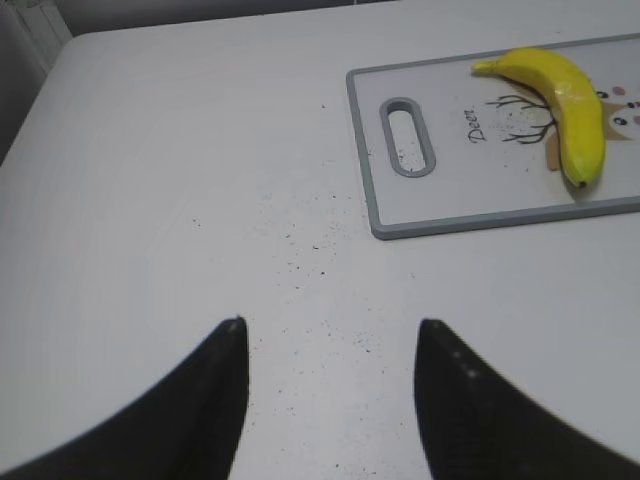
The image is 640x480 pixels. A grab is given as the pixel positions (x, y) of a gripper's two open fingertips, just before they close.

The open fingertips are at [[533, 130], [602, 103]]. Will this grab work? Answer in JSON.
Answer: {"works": true}

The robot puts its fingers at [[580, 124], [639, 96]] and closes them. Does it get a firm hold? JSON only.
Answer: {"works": false, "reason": "finger_hits_object"}

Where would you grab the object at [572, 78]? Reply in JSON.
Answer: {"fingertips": [[531, 121], [606, 108]]}

